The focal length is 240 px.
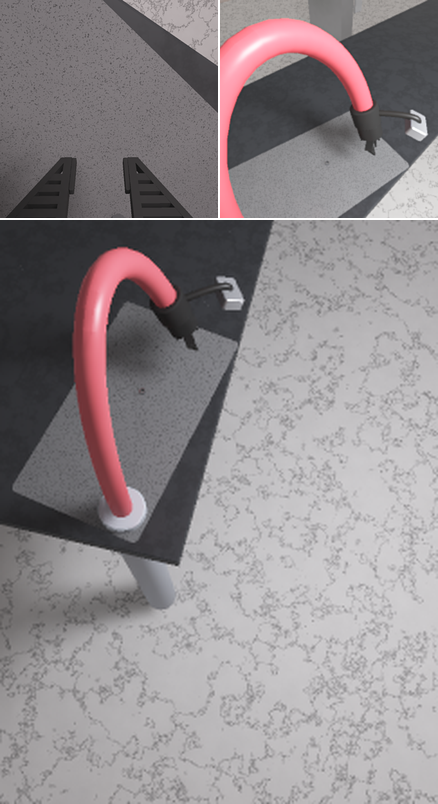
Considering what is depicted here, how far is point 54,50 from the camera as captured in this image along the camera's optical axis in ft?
0.560

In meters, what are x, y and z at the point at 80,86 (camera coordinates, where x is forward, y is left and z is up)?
(0.183, 0.021, 0.016)

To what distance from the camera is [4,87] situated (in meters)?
0.176

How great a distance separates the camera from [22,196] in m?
0.214

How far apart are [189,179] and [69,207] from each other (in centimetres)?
11.5

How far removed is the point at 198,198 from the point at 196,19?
839mm

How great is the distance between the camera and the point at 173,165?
0.726 feet

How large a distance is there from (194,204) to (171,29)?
80.3cm

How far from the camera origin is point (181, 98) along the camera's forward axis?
0.645ft

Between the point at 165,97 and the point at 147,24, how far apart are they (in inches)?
2.28

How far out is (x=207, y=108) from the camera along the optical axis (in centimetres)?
20.3

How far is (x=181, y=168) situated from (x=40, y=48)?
0.159m

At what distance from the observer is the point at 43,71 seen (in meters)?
0.175

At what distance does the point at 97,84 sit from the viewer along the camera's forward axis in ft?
0.603

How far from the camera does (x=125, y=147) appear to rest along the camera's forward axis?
20.8 cm

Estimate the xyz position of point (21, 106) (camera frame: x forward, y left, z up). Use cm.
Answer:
(18.3, 6.6, 0.2)

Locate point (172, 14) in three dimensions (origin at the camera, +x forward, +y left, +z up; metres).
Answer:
(0.905, -0.235, 0.350)

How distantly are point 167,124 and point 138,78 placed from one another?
0.158 ft
